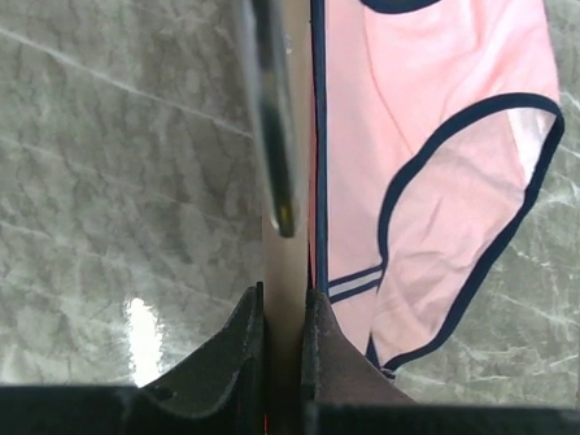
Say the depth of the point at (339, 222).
Roughly 24 cm
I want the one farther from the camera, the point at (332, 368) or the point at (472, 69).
The point at (472, 69)
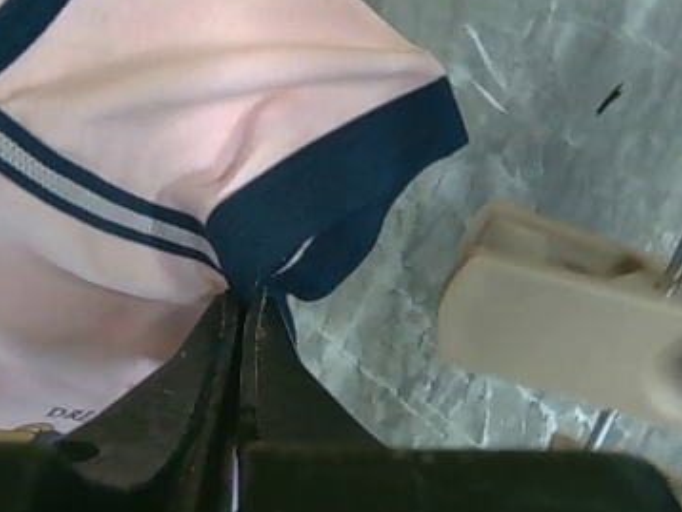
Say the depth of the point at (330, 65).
Roughly 15 cm
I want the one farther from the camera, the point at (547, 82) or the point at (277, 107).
The point at (547, 82)
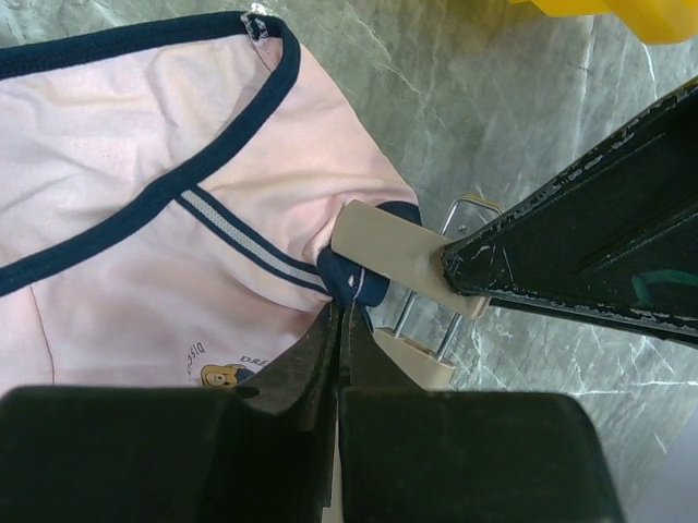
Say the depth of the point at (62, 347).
Roughly 14 cm
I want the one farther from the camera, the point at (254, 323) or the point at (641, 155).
The point at (254, 323)
